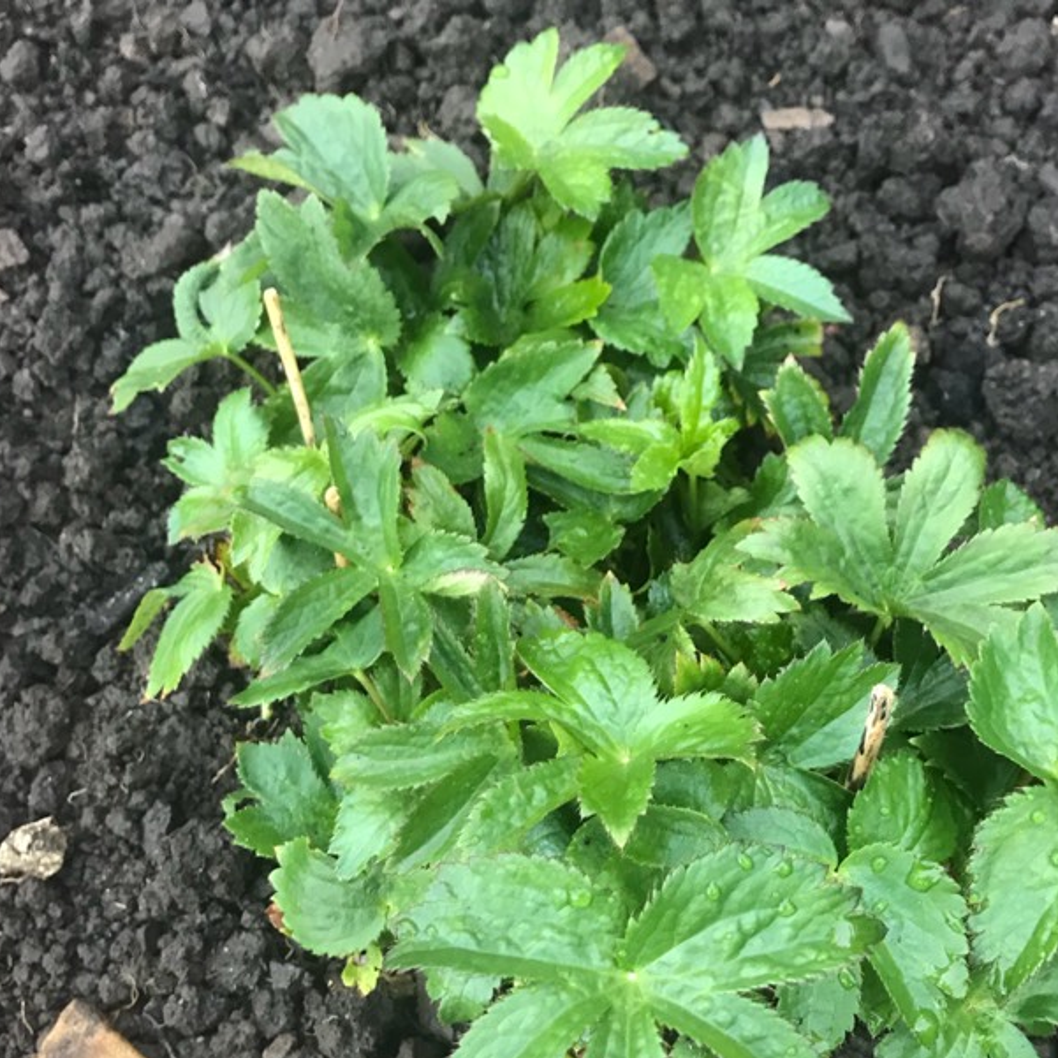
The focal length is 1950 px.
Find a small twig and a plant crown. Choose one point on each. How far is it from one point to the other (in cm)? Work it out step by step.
Small twig: at (289, 365), depth ~ 56.9 cm
Plant crown: at (669, 657), depth ~ 54.6 cm
Difference across the image ~ 14.0 cm
Depth difference = 56.9 - 54.6 = 2.3 cm
Straight-line distance = sqrt(difference across the image**2 + depth difference**2) = sqrt(14.0**2 + 2.3**2) = 14.2 cm
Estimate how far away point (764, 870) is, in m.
0.488
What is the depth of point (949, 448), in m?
0.545
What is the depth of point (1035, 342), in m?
0.709
